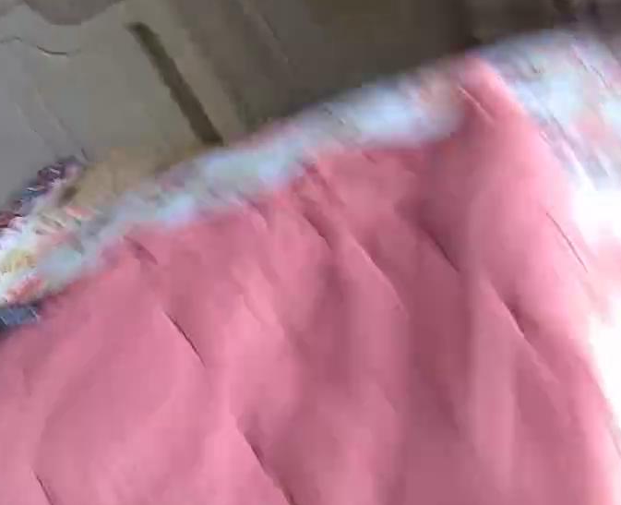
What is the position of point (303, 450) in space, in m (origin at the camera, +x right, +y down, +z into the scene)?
(-0.001, 0.069, 0.191)

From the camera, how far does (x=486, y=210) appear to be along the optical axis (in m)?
0.230

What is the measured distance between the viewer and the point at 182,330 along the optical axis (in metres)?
0.267

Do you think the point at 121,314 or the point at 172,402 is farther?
the point at 121,314

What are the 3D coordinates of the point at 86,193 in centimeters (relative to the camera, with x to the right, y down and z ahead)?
(-51.2, -15.1, 125.1)

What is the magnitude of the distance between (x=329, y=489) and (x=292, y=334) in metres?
0.082

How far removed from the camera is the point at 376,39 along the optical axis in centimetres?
128.8

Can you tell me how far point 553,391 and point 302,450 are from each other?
9.0 cm

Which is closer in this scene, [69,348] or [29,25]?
[69,348]

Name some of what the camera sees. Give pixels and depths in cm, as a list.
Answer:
- jacket (263, 391): 22.1 cm

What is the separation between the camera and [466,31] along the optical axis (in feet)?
4.104

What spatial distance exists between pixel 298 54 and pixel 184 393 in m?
1.218

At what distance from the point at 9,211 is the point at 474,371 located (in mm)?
1313

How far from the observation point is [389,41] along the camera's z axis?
128.7 centimetres

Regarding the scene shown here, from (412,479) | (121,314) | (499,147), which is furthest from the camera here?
(121,314)

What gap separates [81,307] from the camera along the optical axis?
12.94 inches

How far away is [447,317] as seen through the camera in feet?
0.684

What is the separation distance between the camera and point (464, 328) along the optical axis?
198mm
